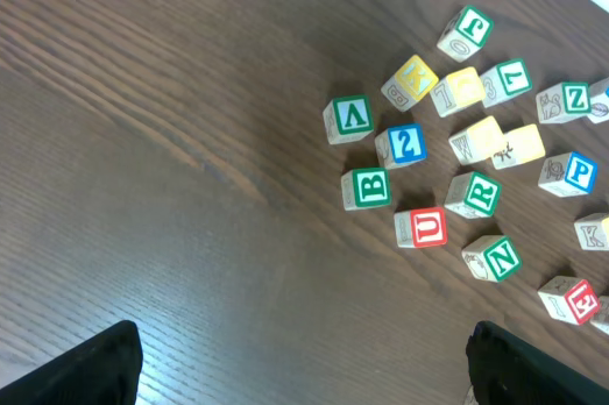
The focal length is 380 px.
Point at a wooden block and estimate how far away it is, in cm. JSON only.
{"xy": [569, 298], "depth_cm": 32.5}
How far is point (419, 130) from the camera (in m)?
0.309
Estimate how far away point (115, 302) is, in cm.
28.4
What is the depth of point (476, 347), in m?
0.090
